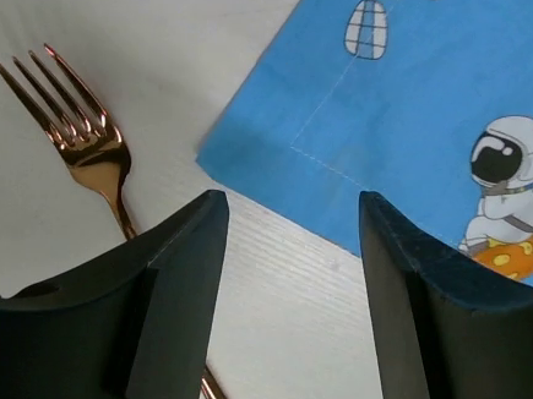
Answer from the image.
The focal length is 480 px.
1. how far is the copper fork off the gripper centerline, left or right?
Left 7.5 centimetres.
2. how far is the cloth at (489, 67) off the gripper centerline, left or right?
Right 7.8 centimetres.
3. How far forward must the end effector still travel before its fingertips draw level with the copper fork?
About 3.2 centimetres.
